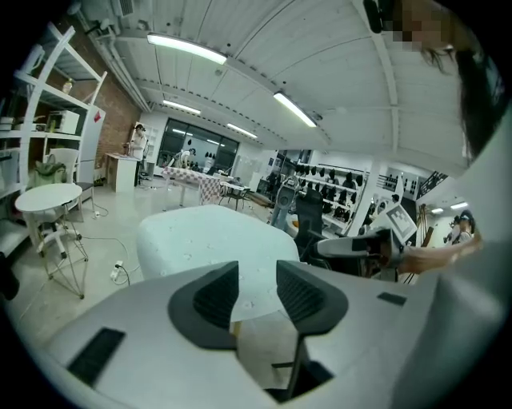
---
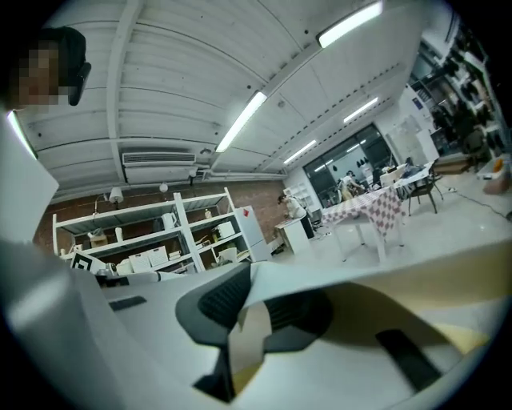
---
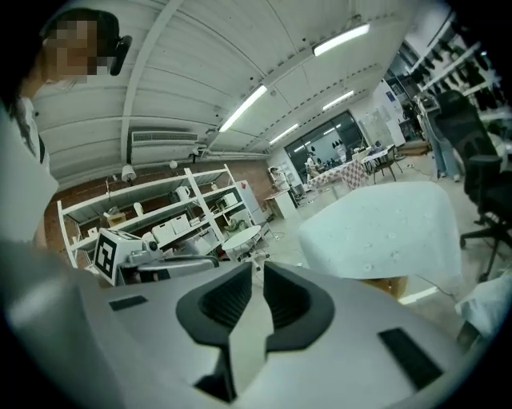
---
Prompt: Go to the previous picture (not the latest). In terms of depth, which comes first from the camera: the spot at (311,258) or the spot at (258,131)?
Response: The spot at (311,258).

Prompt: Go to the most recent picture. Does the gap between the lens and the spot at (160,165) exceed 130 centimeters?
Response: Yes.

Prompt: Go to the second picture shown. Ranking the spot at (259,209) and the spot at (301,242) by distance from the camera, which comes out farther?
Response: The spot at (259,209).

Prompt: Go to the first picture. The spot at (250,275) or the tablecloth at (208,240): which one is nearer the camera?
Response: The spot at (250,275).

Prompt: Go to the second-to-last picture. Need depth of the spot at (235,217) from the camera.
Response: Around 231 centimeters.

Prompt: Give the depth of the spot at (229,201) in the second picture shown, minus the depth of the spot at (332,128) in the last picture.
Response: -166 centimeters.

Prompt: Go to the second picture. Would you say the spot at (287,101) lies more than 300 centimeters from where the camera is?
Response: No.

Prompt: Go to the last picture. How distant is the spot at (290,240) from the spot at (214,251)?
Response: Around 152 centimeters.

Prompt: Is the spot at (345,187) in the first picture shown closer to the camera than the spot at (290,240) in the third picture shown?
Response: No.

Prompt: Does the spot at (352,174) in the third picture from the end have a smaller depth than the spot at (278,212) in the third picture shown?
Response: Yes.

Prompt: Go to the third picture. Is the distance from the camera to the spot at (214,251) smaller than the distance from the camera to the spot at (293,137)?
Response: Yes.

